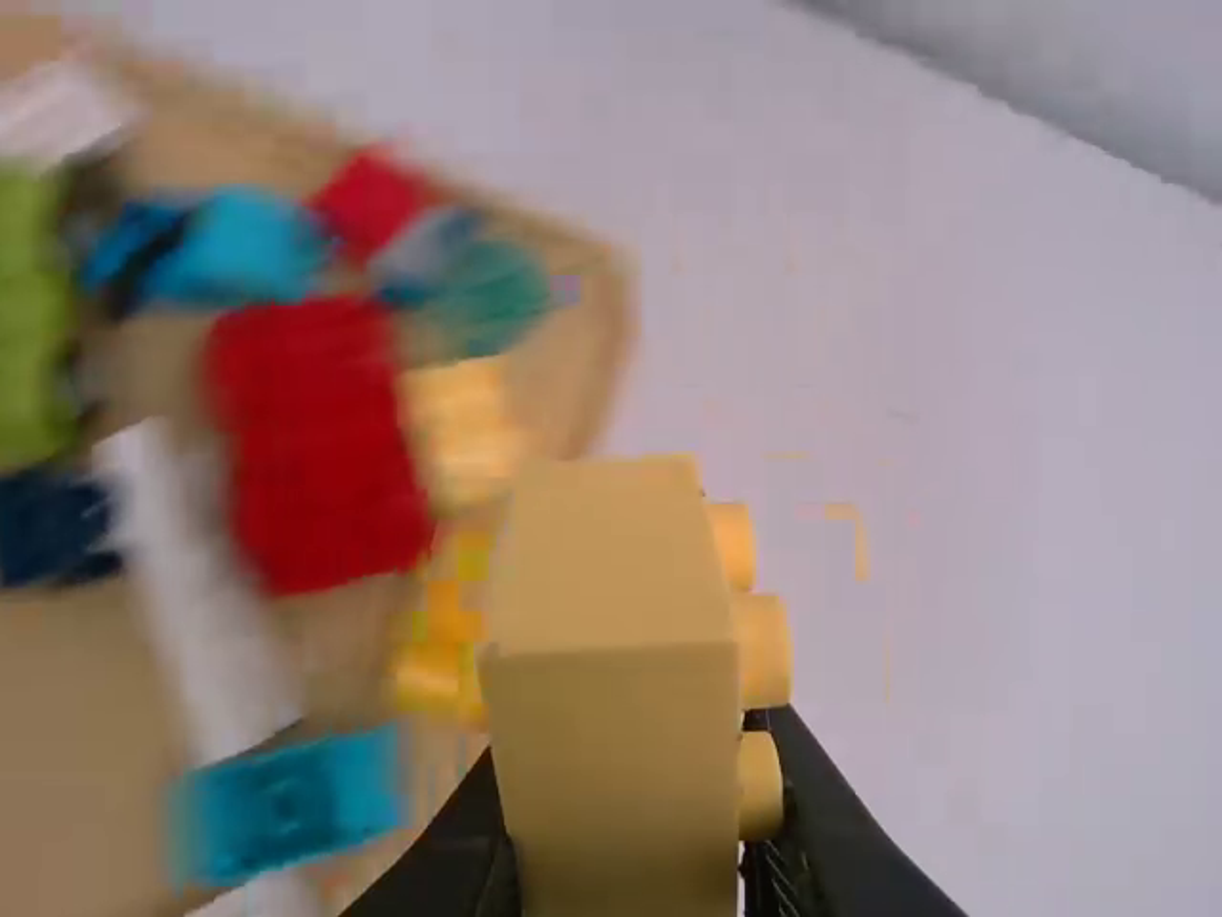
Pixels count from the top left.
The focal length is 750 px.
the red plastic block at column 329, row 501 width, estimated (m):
0.05
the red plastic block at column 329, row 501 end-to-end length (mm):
94
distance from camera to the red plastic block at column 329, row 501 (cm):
24
